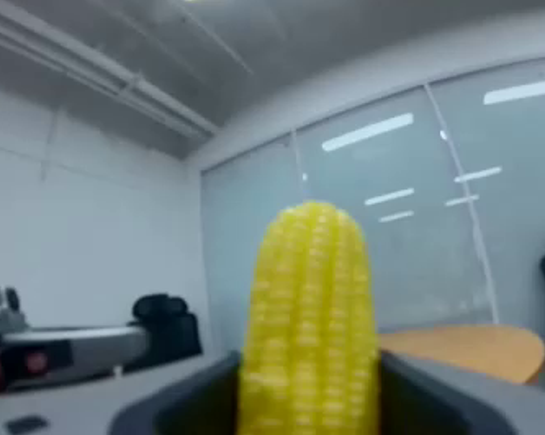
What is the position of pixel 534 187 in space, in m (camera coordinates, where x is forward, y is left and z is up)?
(0.995, -1.546, 0.220)

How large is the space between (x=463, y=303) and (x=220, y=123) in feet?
8.765

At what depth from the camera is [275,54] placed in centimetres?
234.1

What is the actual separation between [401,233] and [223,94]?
2.367m

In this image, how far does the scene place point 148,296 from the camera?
5.340 ft

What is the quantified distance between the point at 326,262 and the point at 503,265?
1.620m

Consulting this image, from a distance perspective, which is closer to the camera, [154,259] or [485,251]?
[485,251]

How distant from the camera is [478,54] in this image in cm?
128.2

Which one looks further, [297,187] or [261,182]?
[261,182]

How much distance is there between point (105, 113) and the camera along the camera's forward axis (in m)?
2.186

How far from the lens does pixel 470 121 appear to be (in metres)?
1.274

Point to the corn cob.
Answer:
(308, 411)

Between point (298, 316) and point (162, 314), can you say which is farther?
point (162, 314)

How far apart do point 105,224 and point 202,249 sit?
0.896 m

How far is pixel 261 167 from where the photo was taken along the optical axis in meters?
2.156

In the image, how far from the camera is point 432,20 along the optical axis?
1.511 m

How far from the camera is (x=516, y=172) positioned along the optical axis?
1070 mm

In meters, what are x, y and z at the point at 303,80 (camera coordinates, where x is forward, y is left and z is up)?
(2.079, -0.254, 1.237)
